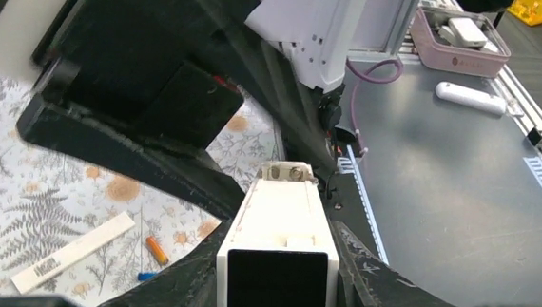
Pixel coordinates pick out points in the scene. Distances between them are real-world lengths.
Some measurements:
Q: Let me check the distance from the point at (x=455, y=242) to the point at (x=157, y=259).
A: 430 millimetres
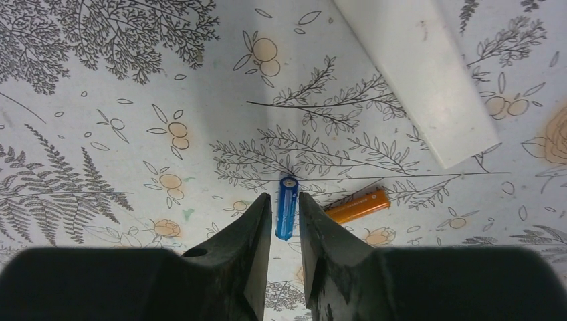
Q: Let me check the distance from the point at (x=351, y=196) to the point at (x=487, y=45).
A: 95 millimetres
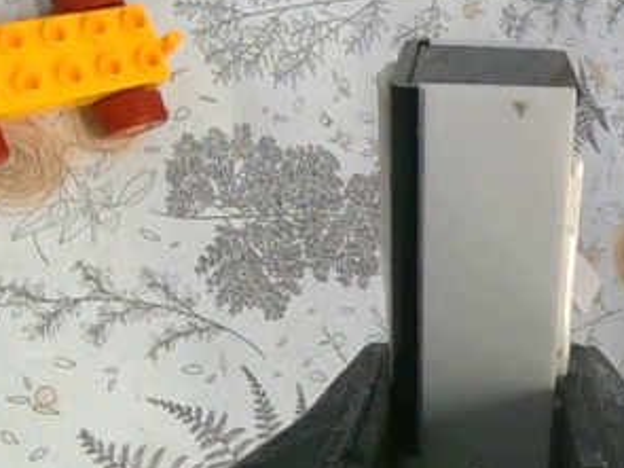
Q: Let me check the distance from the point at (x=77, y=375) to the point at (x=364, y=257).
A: 146 millimetres
